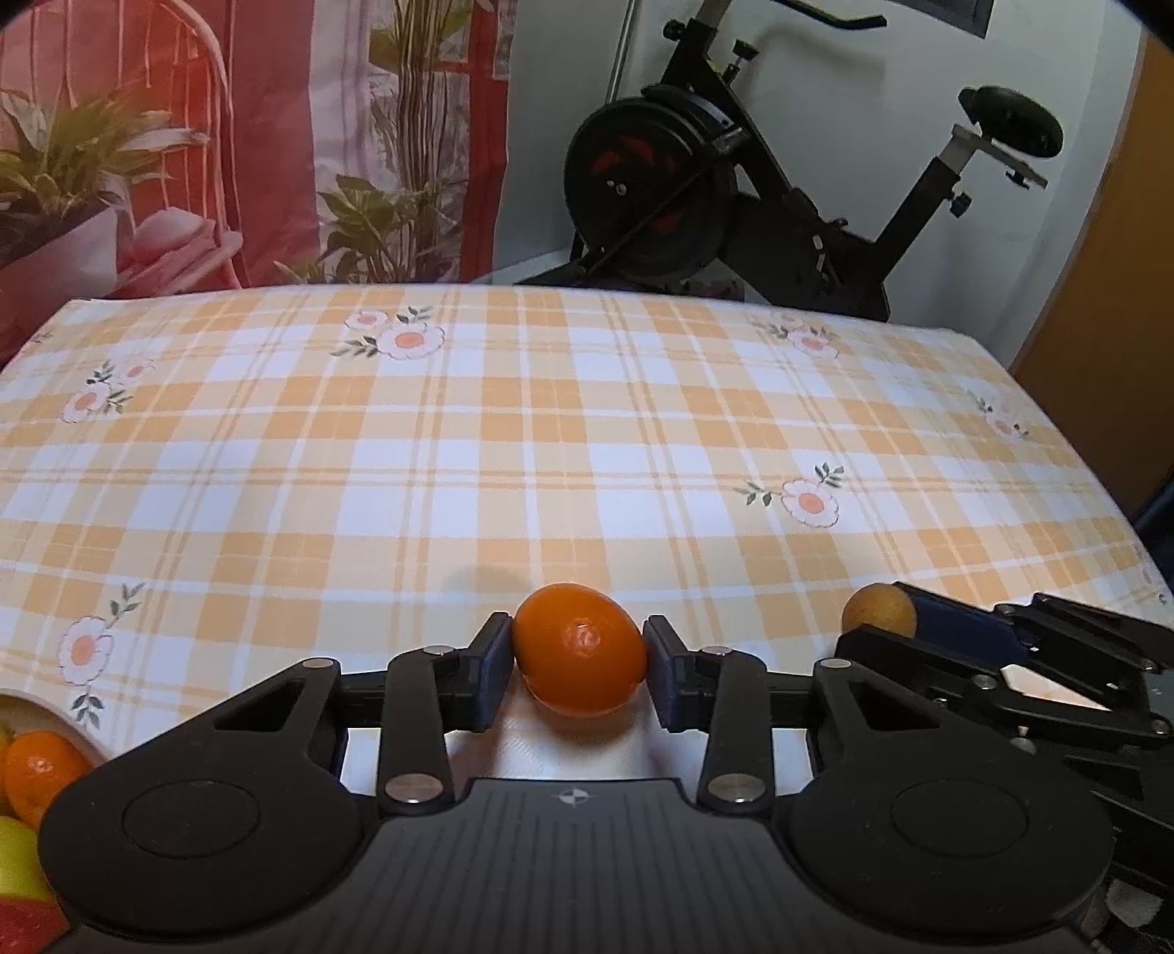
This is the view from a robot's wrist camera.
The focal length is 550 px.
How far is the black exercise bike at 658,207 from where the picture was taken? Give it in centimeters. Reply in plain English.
The black exercise bike at 658,207 sits 111.1 centimeters from the camera.
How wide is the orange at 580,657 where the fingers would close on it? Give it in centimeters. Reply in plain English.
The estimated width of the orange at 580,657 is 3.3 centimeters.
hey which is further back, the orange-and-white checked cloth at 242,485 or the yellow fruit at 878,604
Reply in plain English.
Of the orange-and-white checked cloth at 242,485 and the yellow fruit at 878,604, the more remote from the camera is the orange-and-white checked cloth.
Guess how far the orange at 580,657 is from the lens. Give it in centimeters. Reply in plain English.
The estimated depth of the orange at 580,657 from the camera is 13.5 centimeters.
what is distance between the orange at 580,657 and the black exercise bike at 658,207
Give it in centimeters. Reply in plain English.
The orange at 580,657 and the black exercise bike at 658,207 sit about 121.4 centimeters from each other.
